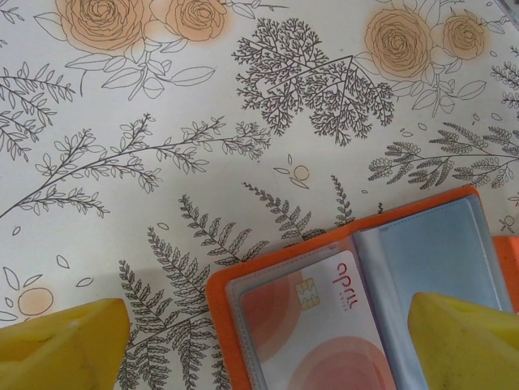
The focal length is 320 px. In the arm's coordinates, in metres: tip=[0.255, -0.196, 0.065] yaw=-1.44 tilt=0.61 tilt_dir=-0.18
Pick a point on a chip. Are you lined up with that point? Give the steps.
Chip: at (324, 326)
Spot straight below the gripper: (248, 289)
Gap right in the image ≈ 0.033 m
Gap up in the image ≈ -0.017 m
Image right, in the arm's axes = (cos(yaw), sin(yaw)) = (cos(-1.44), sin(-1.44)) = (0.130, -0.991)
Image up, in the arm's axes = (-sin(yaw), cos(yaw)) = (0.991, 0.130)
Move = gap right · image right + gap up · image up = 0.033 · (0.130, -0.991) + (-0.017) · (0.991, 0.130) = (-0.013, -0.035) m
New position = tip + move = (0.255, -0.196) + (-0.013, -0.035) = (0.242, -0.231) m
Distance to move = √((-0.013)² + (-0.035)²) = 0.037 m
Lined up (within 0.02 m)? 0.037 ≥ 0.02, so no
